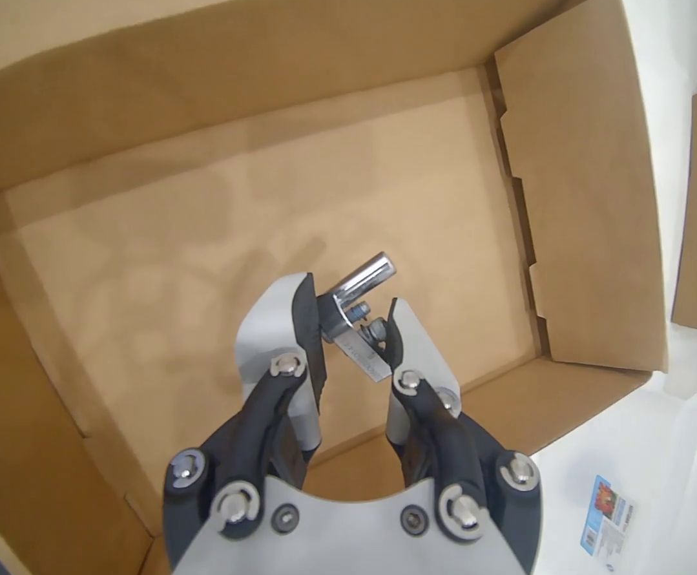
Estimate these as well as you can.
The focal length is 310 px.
**Question:** Between pixel (189, 325) and pixel (34, 17), which is nearer the lens?
**Answer:** pixel (34, 17)

**Question:** Of the two, pixel (194, 236) and pixel (90, 30), which one is farther back?
**Answer:** pixel (194, 236)

**Question:** What depth would a depth sensor at the camera report for pixel (382, 413)? Say it as you would aloud.
**Answer:** eight inches

**Question:** Estimate how far from the lens pixel (144, 283) is. Say it as you would aloud.
**Answer:** six inches

**Question:** Can you tell how far pixel (646, 203) is from the camera? Say it as you would aloud.
**Answer:** six inches

**Question:** Give an estimate of the distance between pixel (144, 283) and pixel (90, 30). Say it as you would aloud.
**Answer:** four inches

